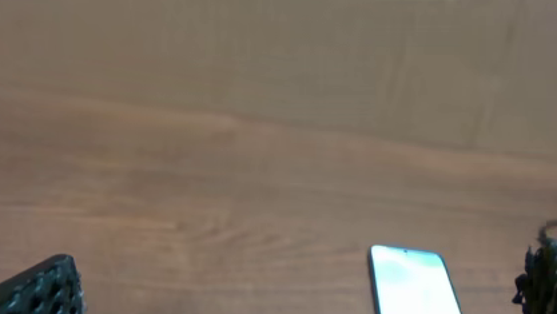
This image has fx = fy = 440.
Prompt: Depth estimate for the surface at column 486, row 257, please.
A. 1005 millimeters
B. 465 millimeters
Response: B

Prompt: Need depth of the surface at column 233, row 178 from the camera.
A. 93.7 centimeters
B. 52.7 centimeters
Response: B

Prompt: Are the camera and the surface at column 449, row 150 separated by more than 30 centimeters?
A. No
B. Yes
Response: B

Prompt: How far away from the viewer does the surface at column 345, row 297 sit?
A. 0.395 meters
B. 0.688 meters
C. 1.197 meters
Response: A

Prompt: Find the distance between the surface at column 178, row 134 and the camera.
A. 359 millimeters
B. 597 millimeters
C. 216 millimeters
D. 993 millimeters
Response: B

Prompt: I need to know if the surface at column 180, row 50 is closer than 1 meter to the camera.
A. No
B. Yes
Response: B

